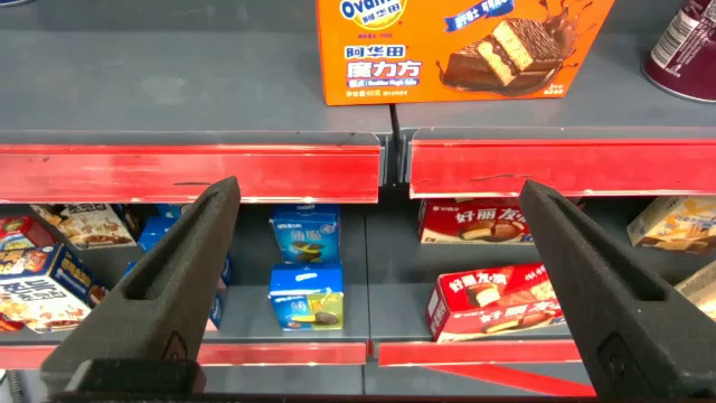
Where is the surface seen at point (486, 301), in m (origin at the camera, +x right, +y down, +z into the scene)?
(0.176, 0.133, 0.489)

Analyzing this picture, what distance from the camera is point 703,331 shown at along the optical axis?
0.228 feet

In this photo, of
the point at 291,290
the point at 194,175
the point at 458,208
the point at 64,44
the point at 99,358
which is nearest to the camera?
the point at 99,358

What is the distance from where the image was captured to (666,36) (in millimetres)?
260

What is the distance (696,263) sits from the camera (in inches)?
25.06

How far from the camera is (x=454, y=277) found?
50.9cm

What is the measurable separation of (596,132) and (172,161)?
28.2 cm

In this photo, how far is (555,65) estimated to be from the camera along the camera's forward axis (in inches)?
9.49

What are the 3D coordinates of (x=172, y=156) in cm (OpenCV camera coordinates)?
(-11.9, -3.1, 23.7)

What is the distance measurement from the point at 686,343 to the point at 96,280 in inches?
26.09

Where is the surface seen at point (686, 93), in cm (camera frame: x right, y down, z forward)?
(23.8, -7.9, 25.9)

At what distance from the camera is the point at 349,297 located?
23.85 inches

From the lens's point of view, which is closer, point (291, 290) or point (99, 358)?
point (99, 358)

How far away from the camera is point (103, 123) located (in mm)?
246

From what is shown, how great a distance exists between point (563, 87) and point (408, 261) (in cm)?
43.7

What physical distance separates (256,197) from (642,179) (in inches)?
10.56

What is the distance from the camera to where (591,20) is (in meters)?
0.218

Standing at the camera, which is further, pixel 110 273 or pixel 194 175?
pixel 110 273

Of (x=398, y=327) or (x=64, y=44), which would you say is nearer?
(x=64, y=44)

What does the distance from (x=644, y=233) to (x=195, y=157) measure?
0.735 meters

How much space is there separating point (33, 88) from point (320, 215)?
358 mm

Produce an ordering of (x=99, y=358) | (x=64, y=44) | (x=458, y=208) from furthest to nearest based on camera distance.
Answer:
(x=458, y=208) → (x=64, y=44) → (x=99, y=358)

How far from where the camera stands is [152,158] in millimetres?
237
